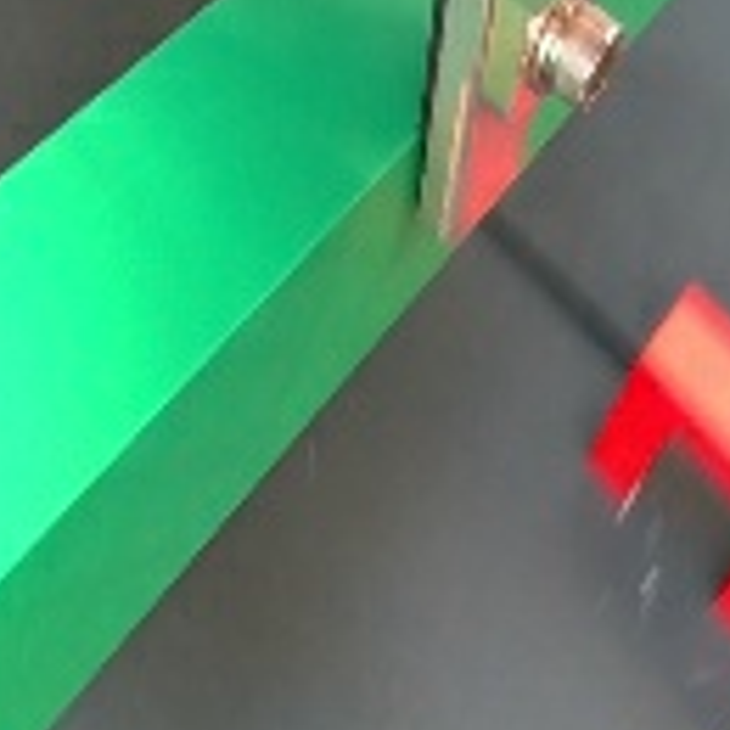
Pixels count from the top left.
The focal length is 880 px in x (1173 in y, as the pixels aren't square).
the spot at pixel [687, 36] vs the spot at pixel [30, 356] farther: spot at pixel [687, 36]
depth reading for the spot at pixel [407, 143] (inches): 5.8
the spot at pixel [188, 496] distance from viewpoint (inches): 5.6
camera-nearest of the spot at pixel [25, 693] and the spot at pixel [496, 317]: spot at pixel [25, 693]
